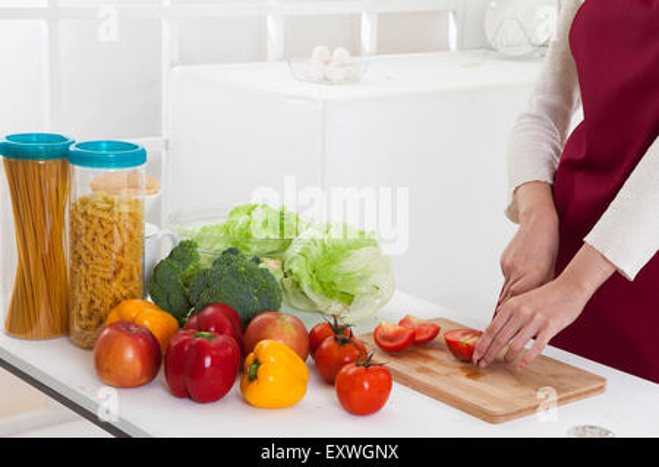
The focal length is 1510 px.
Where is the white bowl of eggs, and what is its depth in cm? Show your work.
Pixel: (328, 66)
Opposite edges: (289, 65), (366, 68)
Apparent size = √((366 - 289)² + (68 - 65)²) = 77 px
True size ≈ 16.3 cm
Depth = focal length · true size / apparent size = 1510 · 16.3 / 77 = 319.6 cm
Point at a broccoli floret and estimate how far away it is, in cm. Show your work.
Pixel: (236, 286)
Opposite edges: (192, 280), (280, 292)
Apparent size = √((280 - 192)² + (292 - 280)²) = 89 px
True size ≈ 11.7 cm
Depth = focal length · true size / apparent size = 1510 · 11.7 / 89 = 198.5 cm
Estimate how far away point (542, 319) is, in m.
1.92
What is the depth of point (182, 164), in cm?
327.7
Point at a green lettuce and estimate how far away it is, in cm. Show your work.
Pixel: (249, 232)
Opposite edges: (186, 234), (303, 226)
Apparent size = √((303 - 186)² + (234 - 226)²) = 117 px
True size ≈ 17.2 cm
Depth = focal length · true size / apparent size = 1510 · 17.2 / 117 = 222.0 cm
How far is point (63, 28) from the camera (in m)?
3.02
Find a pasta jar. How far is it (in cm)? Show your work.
Pixel: (104, 233)
Opposite edges: (91, 347), (113, 141)
Apparent size = √((113 - 91)² + (347 - 141)²) = 207 px
True size ≈ 26.7 cm
Depth = focal length · true size / apparent size = 1510 · 26.7 / 207 = 194.8 cm
